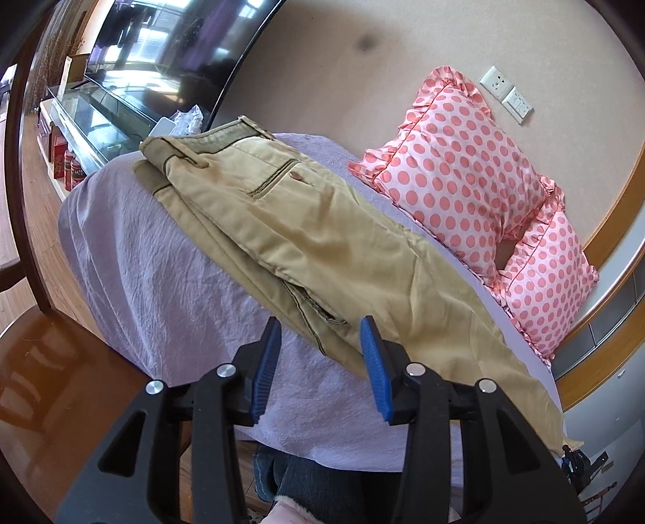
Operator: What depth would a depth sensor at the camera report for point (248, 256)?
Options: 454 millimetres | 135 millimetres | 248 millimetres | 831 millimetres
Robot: 135 millimetres
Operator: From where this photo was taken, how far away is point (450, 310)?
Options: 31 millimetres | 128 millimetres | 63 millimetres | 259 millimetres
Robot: 259 millimetres
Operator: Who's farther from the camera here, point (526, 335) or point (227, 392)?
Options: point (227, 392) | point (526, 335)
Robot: point (526, 335)
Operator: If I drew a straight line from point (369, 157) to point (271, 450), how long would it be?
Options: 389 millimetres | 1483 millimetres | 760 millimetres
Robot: 760 millimetres
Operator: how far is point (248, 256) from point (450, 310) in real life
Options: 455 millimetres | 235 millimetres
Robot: 235 millimetres
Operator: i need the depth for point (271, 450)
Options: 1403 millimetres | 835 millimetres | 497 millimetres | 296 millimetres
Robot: 497 millimetres
